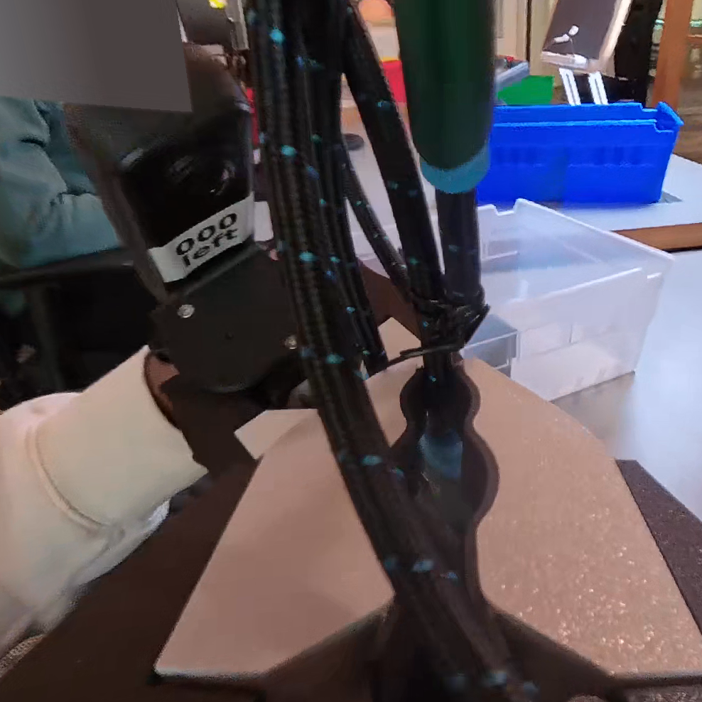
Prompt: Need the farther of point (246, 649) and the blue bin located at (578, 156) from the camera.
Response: blue bin located at (578, 156)

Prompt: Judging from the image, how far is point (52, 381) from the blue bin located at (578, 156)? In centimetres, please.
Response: 94.9

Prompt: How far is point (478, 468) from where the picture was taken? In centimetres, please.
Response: 9.5

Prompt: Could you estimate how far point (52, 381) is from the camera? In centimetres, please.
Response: 111.2

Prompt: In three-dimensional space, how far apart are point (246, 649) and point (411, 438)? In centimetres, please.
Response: 4.4

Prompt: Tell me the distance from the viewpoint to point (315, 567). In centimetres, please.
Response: 7.6

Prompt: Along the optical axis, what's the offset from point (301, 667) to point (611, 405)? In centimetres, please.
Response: 35.8

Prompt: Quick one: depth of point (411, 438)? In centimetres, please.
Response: 9.9

